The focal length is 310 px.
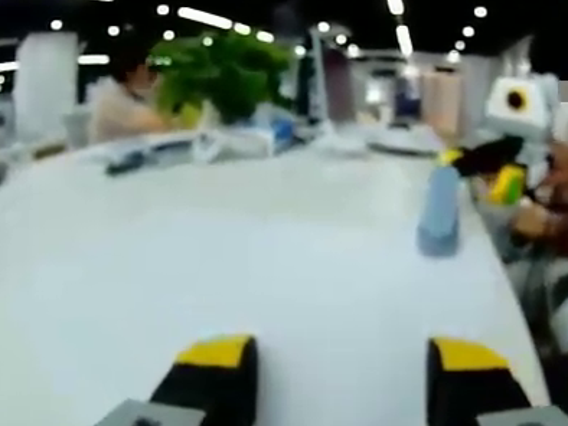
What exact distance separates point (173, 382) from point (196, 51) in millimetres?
585

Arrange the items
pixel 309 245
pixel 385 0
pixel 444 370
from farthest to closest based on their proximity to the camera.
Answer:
pixel 385 0
pixel 309 245
pixel 444 370

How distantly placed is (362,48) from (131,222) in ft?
19.507

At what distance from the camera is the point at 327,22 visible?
4826 millimetres

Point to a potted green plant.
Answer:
[224,72]

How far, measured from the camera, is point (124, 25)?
4419mm

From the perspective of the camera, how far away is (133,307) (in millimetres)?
159

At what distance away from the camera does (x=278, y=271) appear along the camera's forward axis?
19.6 centimetres

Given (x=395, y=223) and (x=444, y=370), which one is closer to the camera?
(x=444, y=370)

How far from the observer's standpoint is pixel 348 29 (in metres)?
4.925

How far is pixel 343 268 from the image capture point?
193 millimetres

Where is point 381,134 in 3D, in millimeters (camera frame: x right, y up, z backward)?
(265, 219, -803)

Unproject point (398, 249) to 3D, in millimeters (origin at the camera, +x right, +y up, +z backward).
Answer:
(83, -28, -212)

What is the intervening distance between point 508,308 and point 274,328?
0.127m

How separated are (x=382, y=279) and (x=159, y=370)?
13.5cm

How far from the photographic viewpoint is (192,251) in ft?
0.741

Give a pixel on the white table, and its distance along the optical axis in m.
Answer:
(180,274), 0.194 m

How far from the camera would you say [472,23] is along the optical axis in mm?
3821

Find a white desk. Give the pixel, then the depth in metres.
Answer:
(152,274), 0.194 metres
